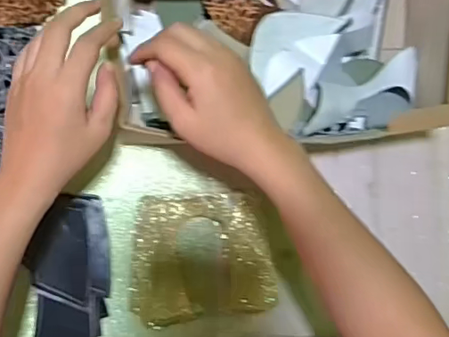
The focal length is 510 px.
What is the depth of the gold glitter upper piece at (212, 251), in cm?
54.9
